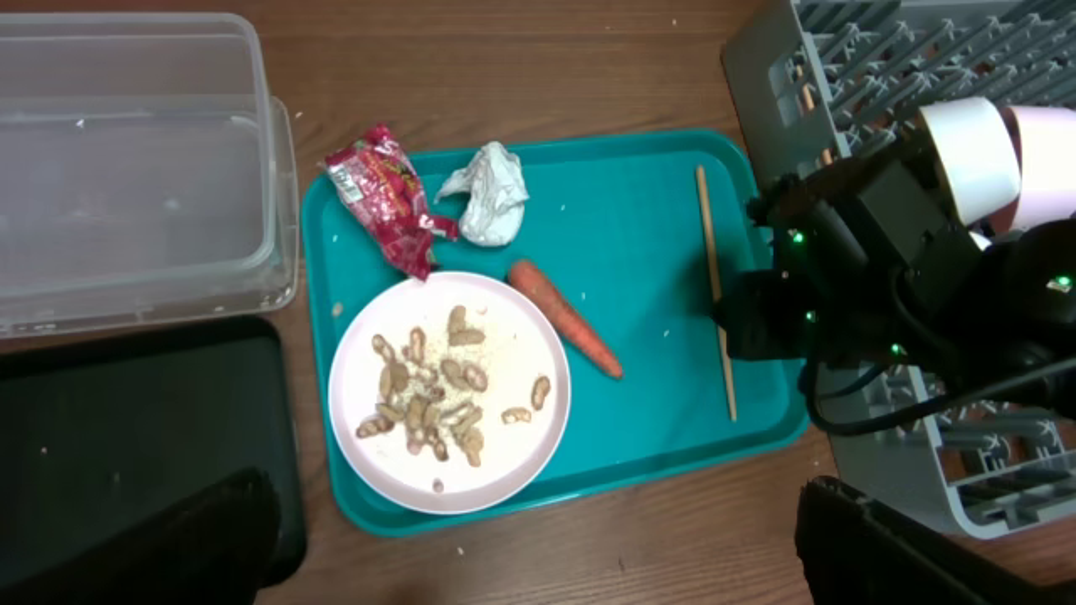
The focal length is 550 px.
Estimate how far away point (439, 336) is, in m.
0.443
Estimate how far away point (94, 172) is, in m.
0.430
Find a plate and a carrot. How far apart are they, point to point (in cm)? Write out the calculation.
Plate: at (522, 352), depth ≈ 45.3 cm
Carrot: at (528, 279), depth ≈ 44.8 cm
Difference across the image ≈ 6.0 cm
Depth difference = 45.3 − 44.8 = 0.5 cm
Distance = √(difference across the image² + depth difference²) = √(6.0² + 0.5²) = 6.0 cm
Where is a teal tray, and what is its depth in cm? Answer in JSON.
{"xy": [611, 236], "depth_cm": 49.9}
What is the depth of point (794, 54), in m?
0.481
